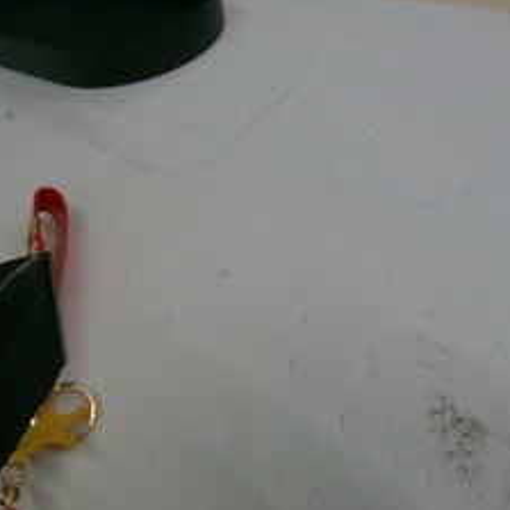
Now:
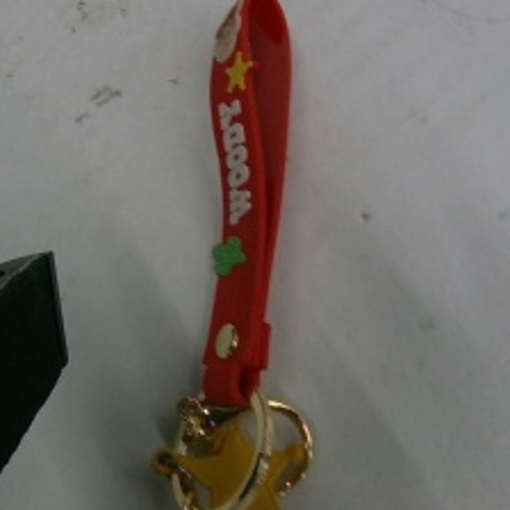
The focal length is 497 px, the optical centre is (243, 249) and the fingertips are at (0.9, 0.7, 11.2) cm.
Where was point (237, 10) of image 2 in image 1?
[33, 200]
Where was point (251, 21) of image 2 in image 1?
[48, 206]
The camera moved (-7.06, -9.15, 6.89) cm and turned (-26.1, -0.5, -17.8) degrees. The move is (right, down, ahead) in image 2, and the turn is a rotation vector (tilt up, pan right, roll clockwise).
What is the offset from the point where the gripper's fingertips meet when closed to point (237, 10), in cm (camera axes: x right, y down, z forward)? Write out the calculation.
Same point in image 1: (33, 200)
Lens distortion: small
With the camera's turn undone = (33, 200) rotated by (26.1, 0.5, 17.8) degrees = (66, -135)
Parallax in x = 66 − 237 = -171 px
Pixels from centre = 66 − 243 = -177 px
Depth = (focal length × move right − pixels from centre × move ahead) ÷ parallax = (497 × (-7.06) − (-177) × 6.89) ÷ (-171) = (-3508.82 − (-1219.53)) ÷ (-171) = -2289.29 ÷ (-171) = 13.4 cm
Right of the camera = (x − centre x) × depth ÷ focal length = (237 − 243) × 13.4 ÷ 497 = -0.2 cm
Down from the camera = (y − centre y) × depth ÷ focal length = (10 − 249) × 13.4 ÷ 497 = -6.4 cm
Offset = (right, down, depth) − fingertips = (-0.2, -6.4, 13.4) − (0.9, 0.7, 11.2) = (-1.1, -7.1, 2.2) cm
Is that point where the fingertips would close? no
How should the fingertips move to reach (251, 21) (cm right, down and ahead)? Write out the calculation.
Same point in image 1: (48, 206)
Lens distortion: small
With the camera's turn undone = (48, 206) rotated by (26.1, 0.5, 17.8) degrees = (82, -120)
Parallax in x = 82 − 251 = -169 px
Pixels from centre = 82 − 243 = -161 px
Depth = (focal length × move right − pixels from centre × move ahead) ÷ parallax = (497 × (-7.06) − (-161) × 6.89) ÷ (-169) = (-3508.82 − (-1109.29)) ÷ (-169) = -2399.53 ÷ (-169) = 14.2 cm
Right of the camera = (x − centre x) × depth ÷ focal length = (251 − 243) × 14.2 ÷ 497 = 0.2 cm
Down from the camera = (y − centre y) × depth ÷ focal length = (21 − 249) × 14.2 ÷ 497 = -6.5 cm
Offset = (right, down, depth) − fingertips = (0.2, -6.5, 14.2) − (0.9, 0.7, 11.2) = (-0.7, -7.2, 3.0) cm
Is that point where the fingertips would close? no
